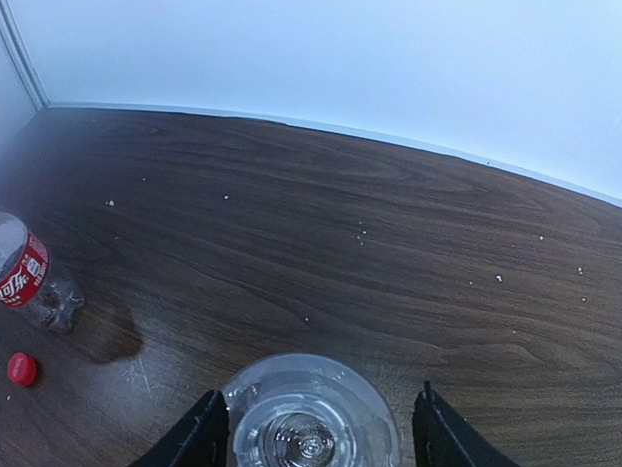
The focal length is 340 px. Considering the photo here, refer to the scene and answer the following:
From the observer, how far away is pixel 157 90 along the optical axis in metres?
0.446

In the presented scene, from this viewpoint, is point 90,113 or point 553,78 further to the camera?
point 90,113

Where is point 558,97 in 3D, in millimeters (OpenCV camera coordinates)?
(287, -157, 299)

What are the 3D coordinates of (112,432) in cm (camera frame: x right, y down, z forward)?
(-15.3, 15.3, 19.9)

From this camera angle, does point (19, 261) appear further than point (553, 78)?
No

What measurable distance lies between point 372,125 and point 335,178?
0.109 meters

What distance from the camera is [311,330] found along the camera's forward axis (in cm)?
25.7

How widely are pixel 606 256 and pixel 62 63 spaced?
86.3 cm

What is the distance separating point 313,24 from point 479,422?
41.2cm

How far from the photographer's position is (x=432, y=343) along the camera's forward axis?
249 mm

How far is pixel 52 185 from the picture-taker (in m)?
0.359

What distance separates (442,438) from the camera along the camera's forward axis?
0.069 metres

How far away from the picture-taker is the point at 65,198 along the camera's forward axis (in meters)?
0.343

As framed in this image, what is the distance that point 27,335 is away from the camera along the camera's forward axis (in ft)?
0.783

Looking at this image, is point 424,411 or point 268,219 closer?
point 424,411

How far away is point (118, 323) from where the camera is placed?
255mm

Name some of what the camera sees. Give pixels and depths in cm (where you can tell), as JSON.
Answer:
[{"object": "small red-labelled bottle", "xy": [30, 274], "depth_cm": 18.9}, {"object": "table", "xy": [391, 241], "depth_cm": 30.7}, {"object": "red cap", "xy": [23, 368]}]

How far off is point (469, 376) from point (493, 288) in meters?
0.088
